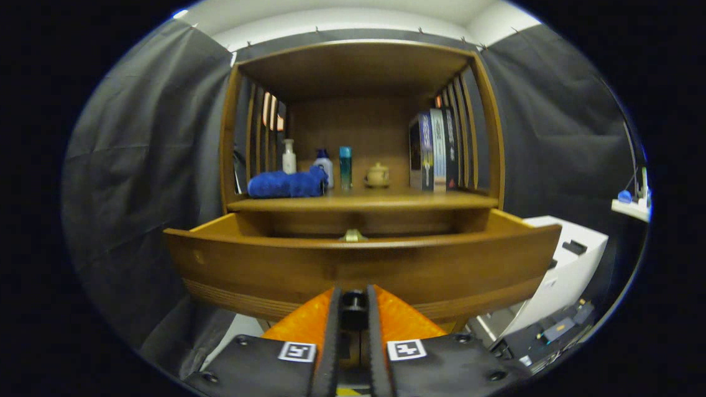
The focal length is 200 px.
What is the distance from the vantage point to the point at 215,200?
1002mm

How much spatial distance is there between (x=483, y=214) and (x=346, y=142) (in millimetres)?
524

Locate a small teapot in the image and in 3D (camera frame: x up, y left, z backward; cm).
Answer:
[378, 176], at (8.0, -8.0, -62.6)

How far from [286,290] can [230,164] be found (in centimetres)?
35.2

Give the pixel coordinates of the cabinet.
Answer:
[487, 138]

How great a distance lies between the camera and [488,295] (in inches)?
5.91

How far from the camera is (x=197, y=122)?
0.845 m

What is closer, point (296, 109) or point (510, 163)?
point (296, 109)

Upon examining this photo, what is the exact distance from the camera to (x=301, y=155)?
71.9cm

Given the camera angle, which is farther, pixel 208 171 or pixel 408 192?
pixel 208 171

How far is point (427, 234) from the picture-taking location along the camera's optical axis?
48.2cm

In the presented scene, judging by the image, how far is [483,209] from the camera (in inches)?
13.99

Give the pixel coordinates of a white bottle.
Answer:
(289, 156)

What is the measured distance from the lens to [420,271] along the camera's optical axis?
0.494ft

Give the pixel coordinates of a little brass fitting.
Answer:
(353, 235)

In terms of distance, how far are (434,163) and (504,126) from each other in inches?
41.73

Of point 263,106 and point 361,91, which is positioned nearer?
point 263,106

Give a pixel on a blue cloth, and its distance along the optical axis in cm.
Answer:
(287, 184), 42.8 cm

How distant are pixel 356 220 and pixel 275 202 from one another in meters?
0.199

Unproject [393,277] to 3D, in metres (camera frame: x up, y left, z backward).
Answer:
(-0.073, -0.032, -0.151)

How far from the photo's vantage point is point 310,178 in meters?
0.438

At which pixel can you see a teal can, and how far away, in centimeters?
[345, 168], 63.8 centimeters

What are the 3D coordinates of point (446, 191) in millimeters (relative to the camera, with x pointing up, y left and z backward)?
(25, -253, -511)
